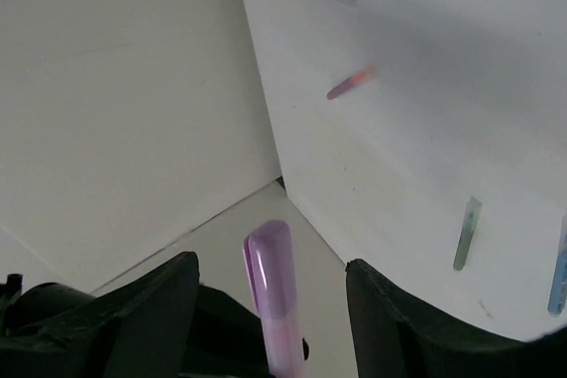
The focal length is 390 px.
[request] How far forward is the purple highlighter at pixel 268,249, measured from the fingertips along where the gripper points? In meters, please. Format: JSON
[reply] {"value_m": 0.009}
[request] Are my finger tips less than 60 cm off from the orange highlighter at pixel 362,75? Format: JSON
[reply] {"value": true}
